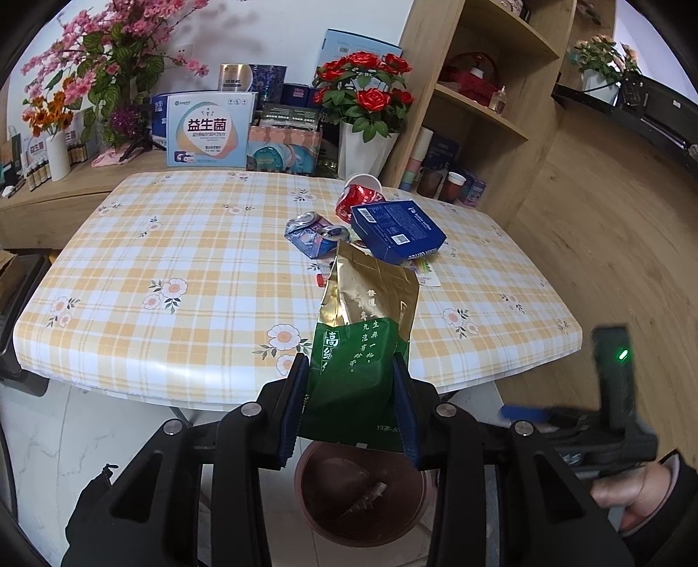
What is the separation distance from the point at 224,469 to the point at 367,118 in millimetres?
738

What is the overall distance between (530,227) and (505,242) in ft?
0.701

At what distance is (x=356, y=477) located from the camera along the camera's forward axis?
0.569 meters

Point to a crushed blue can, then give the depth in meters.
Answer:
[312, 233], 0.451 meters

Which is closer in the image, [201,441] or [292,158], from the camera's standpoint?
[201,441]

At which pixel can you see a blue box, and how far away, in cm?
(397, 229), 45.5 cm

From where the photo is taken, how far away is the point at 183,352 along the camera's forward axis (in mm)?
259

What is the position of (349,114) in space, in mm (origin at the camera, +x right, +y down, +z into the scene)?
(7, -448, 579)

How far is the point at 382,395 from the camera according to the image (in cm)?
10.7

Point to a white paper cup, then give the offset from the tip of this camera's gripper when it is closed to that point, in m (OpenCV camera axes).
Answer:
(364, 179), offset (0.040, -0.278, 0.427)

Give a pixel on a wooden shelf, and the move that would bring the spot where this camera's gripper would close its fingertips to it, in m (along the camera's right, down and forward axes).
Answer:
(480,109), offset (0.393, -0.565, 0.455)

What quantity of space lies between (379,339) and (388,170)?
77.5 cm

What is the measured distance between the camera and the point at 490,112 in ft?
1.940

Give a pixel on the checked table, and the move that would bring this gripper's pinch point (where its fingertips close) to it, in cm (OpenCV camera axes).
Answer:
[175, 262], offset (-26.2, -7.7, 21.8)

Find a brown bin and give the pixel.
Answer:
[362, 493]

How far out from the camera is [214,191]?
520mm

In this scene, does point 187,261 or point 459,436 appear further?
point 187,261

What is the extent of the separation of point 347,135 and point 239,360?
65.6 centimetres

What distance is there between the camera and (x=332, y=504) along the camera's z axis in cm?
49.9

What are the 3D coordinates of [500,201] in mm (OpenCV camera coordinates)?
(568, -326, 839)

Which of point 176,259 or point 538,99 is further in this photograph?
point 538,99

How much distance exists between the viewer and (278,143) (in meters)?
0.620

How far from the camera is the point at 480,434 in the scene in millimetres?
64
